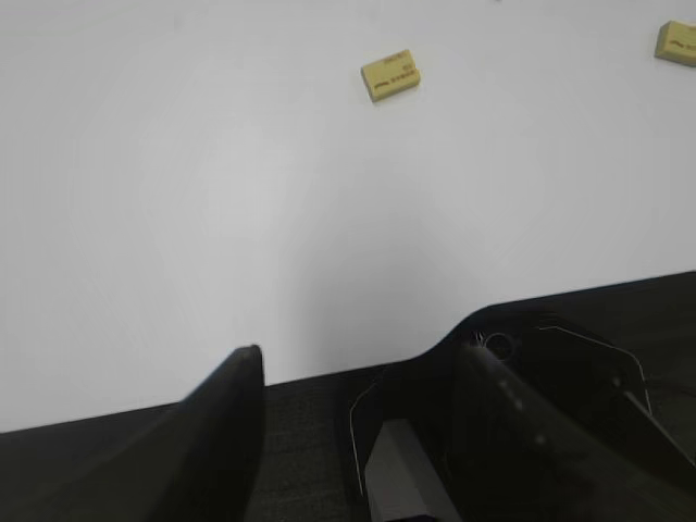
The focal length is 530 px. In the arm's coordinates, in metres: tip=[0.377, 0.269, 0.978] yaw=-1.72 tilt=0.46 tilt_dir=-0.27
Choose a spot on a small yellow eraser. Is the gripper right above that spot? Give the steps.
Small yellow eraser: at (678, 37)
Going straight down, the gripper lands at: (335, 330)
Gap right in the image ≈ 0.217 m
Gap up in the image ≈ 0.185 m
Image right, in the arm's axes = (cos(yaw), sin(yaw)) = (cos(-1.72), sin(-1.72)) = (-0.149, -0.989)
Image up, in the arm's axes = (-sin(yaw), cos(yaw)) = (0.989, -0.149)
Move = gap right × image right + gap up × image up = 0.217 × (-0.149, -0.989) + 0.185 × (0.989, -0.149) = (0.151, -0.242) m
Target = tip + move = (0.377, 0.269) + (0.151, -0.242) = (0.528, 0.027) m
Length of the move = √(0.151² + (-0.242)²) = 0.285 m
Lined up (within 0.02 m)? 0.285 ≥ 0.02, so no
